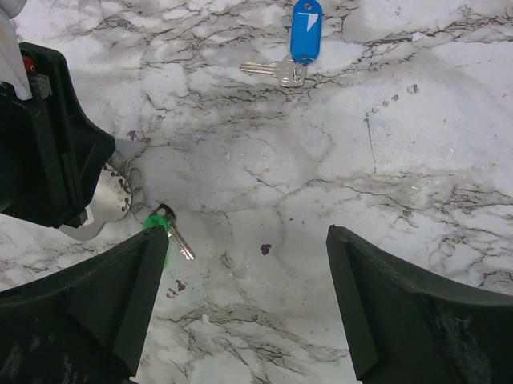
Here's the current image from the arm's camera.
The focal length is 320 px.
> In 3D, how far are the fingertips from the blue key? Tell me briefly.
The blue key sits 18 centimeters from the gripper's fingertips.
